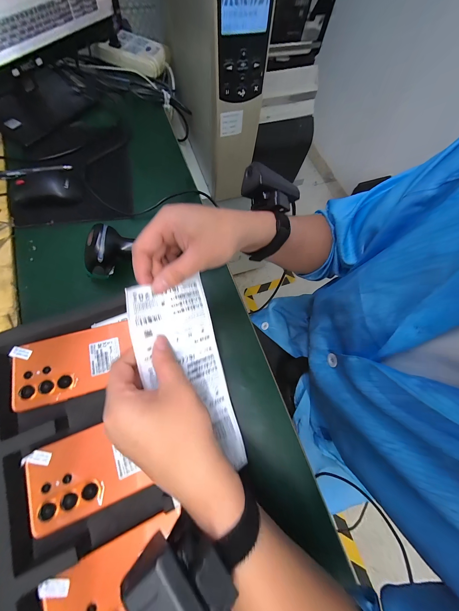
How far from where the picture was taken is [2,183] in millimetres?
402

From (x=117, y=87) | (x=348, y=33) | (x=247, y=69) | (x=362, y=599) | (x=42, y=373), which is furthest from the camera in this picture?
(x=117, y=87)

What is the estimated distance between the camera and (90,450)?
0.783ft

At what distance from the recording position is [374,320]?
236mm

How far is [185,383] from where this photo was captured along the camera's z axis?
17.9 centimetres

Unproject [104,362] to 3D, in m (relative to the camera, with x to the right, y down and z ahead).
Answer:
(-0.156, 0.071, 0.271)

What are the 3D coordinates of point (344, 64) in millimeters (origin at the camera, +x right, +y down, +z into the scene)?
(284, -598, 540)

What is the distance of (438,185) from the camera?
0.673ft

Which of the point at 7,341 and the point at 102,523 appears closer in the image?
the point at 102,523

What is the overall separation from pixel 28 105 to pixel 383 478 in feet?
2.95

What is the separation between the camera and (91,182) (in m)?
0.41

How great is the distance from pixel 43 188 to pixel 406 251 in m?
0.57

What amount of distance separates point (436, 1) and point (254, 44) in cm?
63.6

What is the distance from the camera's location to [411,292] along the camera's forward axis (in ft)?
0.69

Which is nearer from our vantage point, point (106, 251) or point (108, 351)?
point (108, 351)

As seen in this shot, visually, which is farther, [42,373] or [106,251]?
[106,251]

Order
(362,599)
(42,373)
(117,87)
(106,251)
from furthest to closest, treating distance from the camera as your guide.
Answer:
(117,87) → (106,251) → (42,373) → (362,599)

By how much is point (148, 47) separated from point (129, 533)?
3.253 feet

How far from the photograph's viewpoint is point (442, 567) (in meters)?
0.16

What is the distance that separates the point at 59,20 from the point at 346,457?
93.7 cm

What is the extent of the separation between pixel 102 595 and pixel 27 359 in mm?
250

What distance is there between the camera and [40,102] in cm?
48.3

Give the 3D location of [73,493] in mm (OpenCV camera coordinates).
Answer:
(-161, 194, 224)
